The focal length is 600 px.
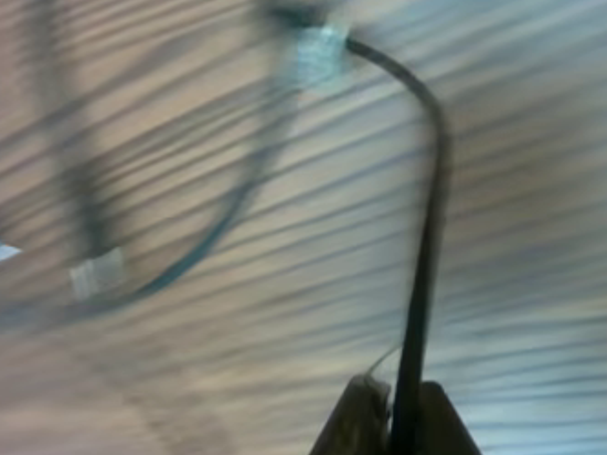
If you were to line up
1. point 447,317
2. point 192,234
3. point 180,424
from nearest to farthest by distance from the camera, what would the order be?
point 447,317
point 192,234
point 180,424

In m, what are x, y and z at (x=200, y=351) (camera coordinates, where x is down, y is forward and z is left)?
(0.047, 0.238, 0.037)

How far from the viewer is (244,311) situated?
0.23 meters

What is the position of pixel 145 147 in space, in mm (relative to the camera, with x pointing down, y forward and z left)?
(-29, 226, 55)

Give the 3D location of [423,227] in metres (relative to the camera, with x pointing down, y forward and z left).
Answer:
(0.000, 0.197, -0.041)

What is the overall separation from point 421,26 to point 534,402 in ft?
0.43

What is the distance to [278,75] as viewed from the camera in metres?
0.20

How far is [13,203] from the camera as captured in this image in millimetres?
251

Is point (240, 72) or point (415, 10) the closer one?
point (415, 10)

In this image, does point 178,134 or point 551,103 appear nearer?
point 551,103

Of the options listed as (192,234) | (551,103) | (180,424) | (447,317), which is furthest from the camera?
(180,424)

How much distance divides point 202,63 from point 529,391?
0.16 meters

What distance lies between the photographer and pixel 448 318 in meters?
0.20

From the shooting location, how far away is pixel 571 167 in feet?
0.58

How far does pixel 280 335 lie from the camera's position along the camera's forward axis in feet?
0.74

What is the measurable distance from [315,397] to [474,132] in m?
0.11

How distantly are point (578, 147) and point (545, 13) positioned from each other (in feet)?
0.14

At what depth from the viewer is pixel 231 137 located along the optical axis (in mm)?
214

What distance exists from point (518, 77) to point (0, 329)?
0.23 meters

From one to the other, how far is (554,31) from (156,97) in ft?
0.45

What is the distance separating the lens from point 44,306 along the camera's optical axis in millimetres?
257

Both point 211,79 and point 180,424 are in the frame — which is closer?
point 211,79

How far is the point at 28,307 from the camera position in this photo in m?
0.26
